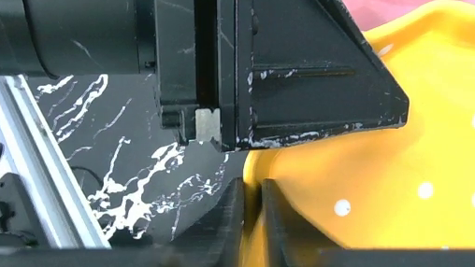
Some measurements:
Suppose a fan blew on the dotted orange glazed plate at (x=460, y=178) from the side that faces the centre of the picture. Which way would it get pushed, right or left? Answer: right
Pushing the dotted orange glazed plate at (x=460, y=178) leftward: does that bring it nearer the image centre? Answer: yes
